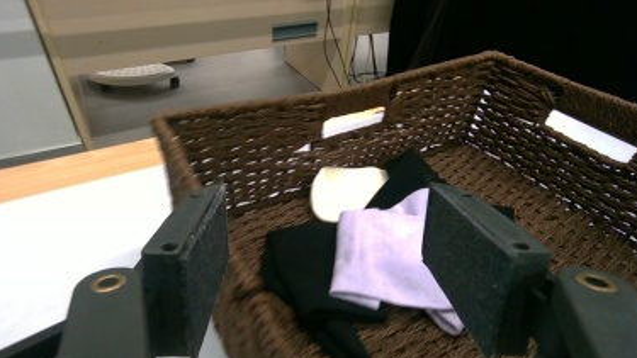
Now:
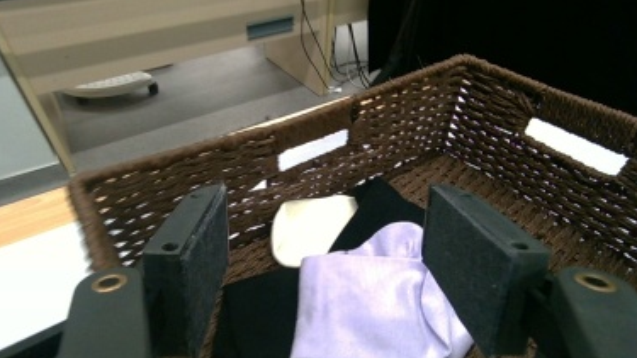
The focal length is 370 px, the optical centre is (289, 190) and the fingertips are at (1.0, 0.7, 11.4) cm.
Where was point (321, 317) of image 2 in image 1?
[358, 259]
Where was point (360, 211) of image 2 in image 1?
[392, 179]
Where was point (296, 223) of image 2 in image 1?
[334, 185]
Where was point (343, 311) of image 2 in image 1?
[378, 256]
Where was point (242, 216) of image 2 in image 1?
[285, 175]
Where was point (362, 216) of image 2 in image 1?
[394, 183]
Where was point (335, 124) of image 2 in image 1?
[375, 100]
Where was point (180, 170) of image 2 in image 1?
[241, 122]
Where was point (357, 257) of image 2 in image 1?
[390, 214]
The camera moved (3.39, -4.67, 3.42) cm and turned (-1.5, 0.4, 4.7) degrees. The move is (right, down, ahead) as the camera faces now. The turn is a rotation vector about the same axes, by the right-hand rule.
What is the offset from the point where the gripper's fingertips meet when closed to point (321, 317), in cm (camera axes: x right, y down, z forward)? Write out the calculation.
Match in image 1: (358, 259)
Lens distortion: small
Without the rotation = (358, 259) rotated by (1.5, -0.4, -4.7) degrees = (360, 243)
Parallax in y = 243 − 317 = -74 px
Pixels from centre = 243 − 190 = 53 px
Depth = (focal length × move down − pixels from centre × move ahead) ÷ parallax = (370 × (-4.67) − 53 × 3.42) ÷ (-74) = (-1727.9 − 181.26) ÷ (-74) = -1909.16 ÷ (-74) = 25.8 cm
Right of the camera = (x − centre x) × depth ÷ focal length = (321 − 289) × 25.8 ÷ 370 = 2.2 cm
Down from the camera = (y − centre y) × depth ÷ focal length = (317 − 190) × 25.8 ÷ 370 = 8.9 cm
From the fingertips = (right, down, depth) − fingertips = (2.2, 8.9, 25.8) − (1.0, 0.7, 11.4) = (1.2, 8.2, 14.4) cm
If I closed now, would that point be between the fingertips? no
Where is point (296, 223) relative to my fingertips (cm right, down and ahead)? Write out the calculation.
Match in image 1: (334, 185)
Lens distortion: small
Without the rotation = (334, 185) rotated by (1.5, -0.4, -4.7) degrees = (330, 172)
Parallax in y = 172 − 223 = -51 px
Pixels from centre = 172 − 190 = -18 px
Depth = (focal length × move down − pixels from centre × move ahead) ÷ parallax = (370 × (-4.67) − (-18) × 3.42) ÷ (-51) = (-1727.9 − (-61.56)) ÷ (-51) = -1666.34 ÷ (-51) = 32.7 cm
Right of the camera = (x − centre x) × depth ÷ focal length = (296 − 289) × 32.7 ÷ 370 = 0.6 cm
Down from the camera = (y − centre y) × depth ÷ focal length = (223 − 190) × 32.7 ÷ 370 = 2.9 cm
From the fingertips = (right, down, depth) − fingertips = (0.6, 2.9, 32.7) − (1.0, 0.7, 11.4) = (-0.4, 2.2, 21.3) cm
If I closed now, would that point be between the fingertips? no
